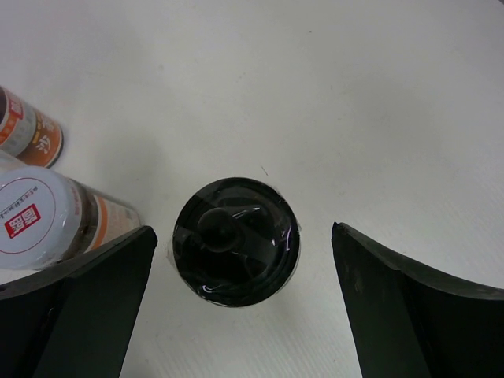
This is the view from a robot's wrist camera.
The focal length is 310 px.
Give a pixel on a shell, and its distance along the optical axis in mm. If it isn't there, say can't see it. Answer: can't see it
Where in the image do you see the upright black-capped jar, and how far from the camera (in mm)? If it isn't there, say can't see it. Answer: (x=236, y=240), 135 mm
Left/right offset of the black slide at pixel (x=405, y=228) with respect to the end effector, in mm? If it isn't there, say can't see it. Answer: can't see it
